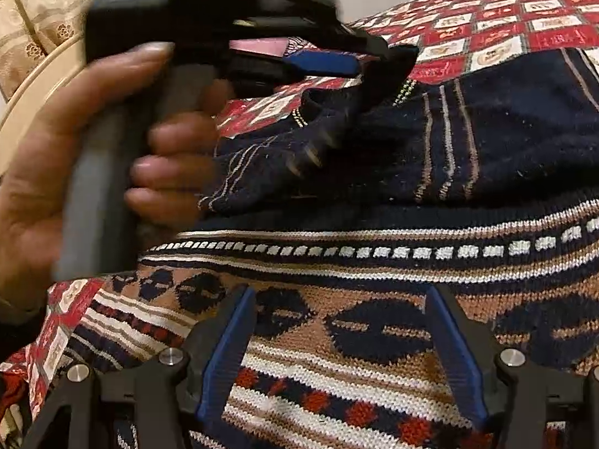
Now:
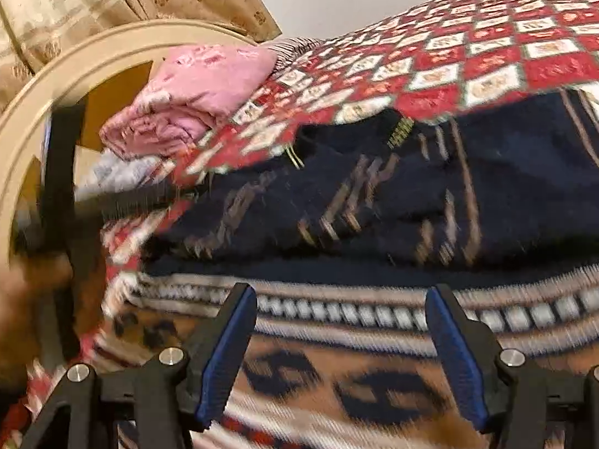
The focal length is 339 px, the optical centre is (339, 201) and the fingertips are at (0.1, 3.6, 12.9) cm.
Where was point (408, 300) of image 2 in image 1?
[407, 235]
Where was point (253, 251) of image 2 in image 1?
[256, 202]
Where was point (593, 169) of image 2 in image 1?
[594, 112]
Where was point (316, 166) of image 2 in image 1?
[320, 125]
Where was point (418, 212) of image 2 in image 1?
[421, 159]
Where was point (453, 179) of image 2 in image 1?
[455, 127]
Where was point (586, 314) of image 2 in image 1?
[591, 241]
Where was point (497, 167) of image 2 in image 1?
[497, 114]
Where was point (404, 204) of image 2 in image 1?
[407, 153]
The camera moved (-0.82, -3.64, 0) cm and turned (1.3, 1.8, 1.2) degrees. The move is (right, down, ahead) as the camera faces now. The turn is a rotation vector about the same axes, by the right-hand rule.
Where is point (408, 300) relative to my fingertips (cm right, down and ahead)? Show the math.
In image 1: (407, 235)
Lens distortion: small
Corrected for the turn = (407, 235) rotated by (-1.3, -1.8, -1.2) degrees = (397, 241)
Parallax in y = 241 - 300 = -59 px
Pixels from centre = 241 - 201 = 40 px
Depth = (focal length * move down - pixels from centre * move ahead) / parallax = (339 * (-3.64) - 40 * 0) / (-59) = (-1233.96 - 0) / (-59) = -1233.96 / (-59) = 20.9 cm
Right of the camera ~ 4.5 cm
Down from the camera ~ 6.3 cm
Offset = (right, down, depth) - fingertips = (4.5, 6.3, 20.9) - (0.1, 3.6, 12.9) = (4.4, 2.7, 8.0) cm
Between the fingers? no
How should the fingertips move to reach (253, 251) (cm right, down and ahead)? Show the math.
In image 1: (256, 202)
Lens distortion: small
Corrected for the turn = (256, 202) rotated by (-1.3, -1.8, -1.2) degrees = (245, 212)
Parallax in y = 212 - 251 = -39 px
Pixels from centre = 212 - 201 = 11 px
Depth = (focal length * move down - pixels from centre * move ahead) / parallax = (339 * (-3.64) - 11 * 0) / (-39) = (-1233.96 - 0) / (-39) = -1233.96 / (-39) = 31.6 cm
Right of the camera ~ -8.2 cm
Down from the camera ~ 4.7 cm
Offset = (right, down, depth) - fingertips = (-8.2, 4.7, 31.6) - (0.1, 3.6, 12.9) = (-8.3, 1.1, 18.7) cm
Between the fingers? no
